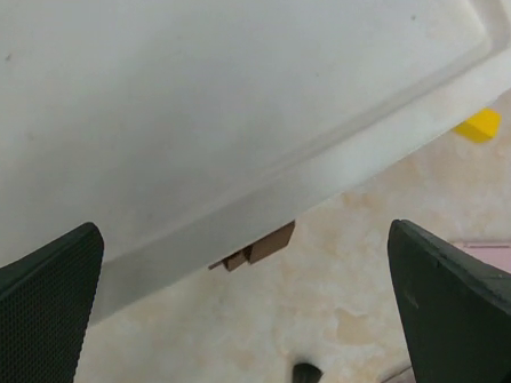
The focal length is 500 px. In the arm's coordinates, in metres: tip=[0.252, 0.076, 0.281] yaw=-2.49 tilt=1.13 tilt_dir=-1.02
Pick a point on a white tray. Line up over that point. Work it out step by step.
White tray: pixel (141, 64)
Where the gripper would land: (230, 240)
Gap right in the image ≈ -0.033 m
Gap up in the image ≈ 0.063 m
Image right, in the arm's axes = (cos(yaw), sin(yaw)) = (cos(-2.49), sin(-2.49)) = (-0.795, -0.606)
Image up, in the arm's axes = (-sin(yaw), cos(yaw)) = (0.606, -0.795)
Move = gap right × image right + gap up × image up = -0.033 × (-0.795, -0.606) + 0.063 × (0.606, -0.795) = (0.064, -0.030) m
Target = tip + move = (0.252, 0.076) + (0.064, -0.030) = (0.316, 0.046) m
Distance to move = √(0.064² + (-0.030)²) = 0.071 m
Lined up before moving (within 0.02 m)? 0.071 ≥ 0.02, so no
